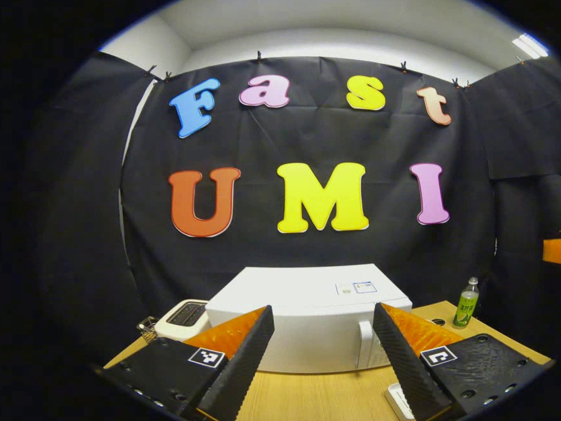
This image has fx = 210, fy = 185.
Range to the spot at column 420, row 278? Roughly is fine. 662 mm
Is the spot at column 234, row 259 further back in the scene than the boxy white microwave @ column 310, row 318? yes
The spot at column 462, row 167 is how far from the camera? Roughly is fine. 654 mm
For this image, determine the depth of the spot at column 308, row 135. Roughly is fine. 775 mm
So how far away from us is the spot at column 173, row 196 in this picture? Roughly is fine. 760 mm
